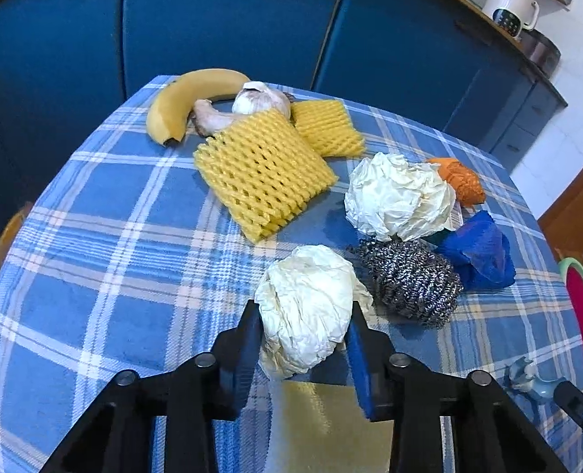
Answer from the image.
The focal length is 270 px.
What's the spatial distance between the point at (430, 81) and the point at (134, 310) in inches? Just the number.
29.4

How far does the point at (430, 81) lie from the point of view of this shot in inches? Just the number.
21.6

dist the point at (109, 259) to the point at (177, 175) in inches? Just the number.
3.2

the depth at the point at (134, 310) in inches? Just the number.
4.8

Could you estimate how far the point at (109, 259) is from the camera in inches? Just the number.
5.3

